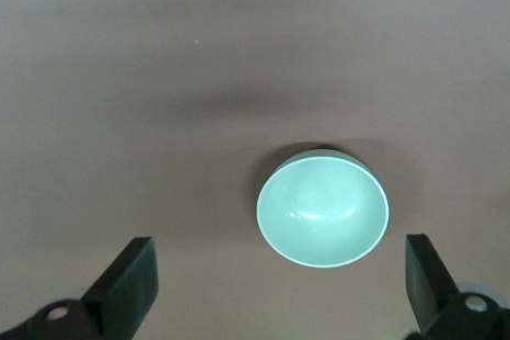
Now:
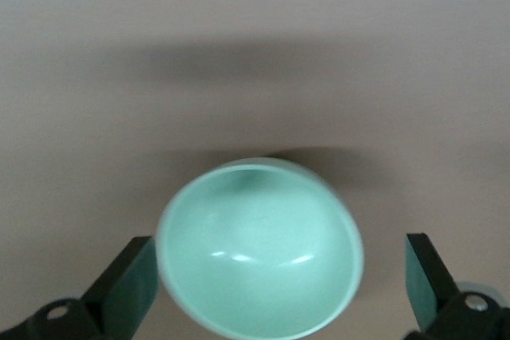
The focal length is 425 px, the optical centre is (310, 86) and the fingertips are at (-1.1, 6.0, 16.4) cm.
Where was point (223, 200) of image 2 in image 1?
[292, 179]
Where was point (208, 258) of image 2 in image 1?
[284, 218]
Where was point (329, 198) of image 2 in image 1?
[362, 171]
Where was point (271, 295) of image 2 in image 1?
[328, 237]
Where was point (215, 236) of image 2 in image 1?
[287, 203]
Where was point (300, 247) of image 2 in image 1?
[345, 205]
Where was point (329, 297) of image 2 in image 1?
[368, 236]
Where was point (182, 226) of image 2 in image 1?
[267, 199]
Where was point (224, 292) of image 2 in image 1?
[296, 238]
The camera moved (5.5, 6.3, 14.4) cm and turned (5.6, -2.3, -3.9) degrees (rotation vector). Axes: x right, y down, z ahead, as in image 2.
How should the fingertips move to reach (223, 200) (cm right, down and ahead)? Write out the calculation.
In image 1: (292, 179)
Lens distortion: small
With the camera's turn undone = (292, 179) rotated by (-5.6, 2.3, 3.9) degrees = (301, 223)
Shift in x = 301 - 223 = 78 px
Pixels from centre = 301 - 310 = -9 px
Depth = (focal length * move right - pixels from centre * move ahead) / shift = (425 * 5.5 - (-9) * 14.4) / 78 = (2337.5 - (-129.6)) / 78 = 2467.1 / 78 = 31.6 cm
Right of the camera = (x - centre x) * depth / focal length = (223 - 310) * 31.6 / 425 = -6.5 cm
Down from the camera = (y - centre y) * depth / focal length = (200 - 86) * 31.6 / 425 = 8.5 cm
From the fingertips = (right, down, depth) - fingertips = (-6.5, 8.5, 31.6) - (-1.1, 6.0, 16.4) = (-5.4, 2.5, 15.2) cm
Would the fingertips close on that exact spot? no
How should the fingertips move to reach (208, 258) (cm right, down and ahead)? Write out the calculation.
In image 1: (284, 218)
Lens distortion: small
With the camera's turn undone = (284, 218) rotated by (-5.6, 2.3, 3.9) degrees = (290, 263)
Shift in x = 290 - 208 = 82 px
Pixels from centre = 290 - 310 = -20 px
Depth = (focal length * move right - pixels from centre * move ahead) / shift = (425 * 5.5 - (-20) * 14.4) / 82 = (2337.5 - (-288)) / 82 = 2625.5 / 82 = 32.0 cm
Right of the camera = (x - centre x) * depth / focal length = (208 - 310) * 32.0 / 425 = -7.7 cm
Down from the camera = (y - centre y) * depth / focal length = (258 - 86) * 32.0 / 425 = 13.0 cm
From the fingertips = (right, down, depth) - fingertips = (-7.7, 13.0, 32.0) - (-1.1, 6.0, 16.4) = (-6.6, 7.0, 15.6) cm
Would the fingertips close on that exact spot? no
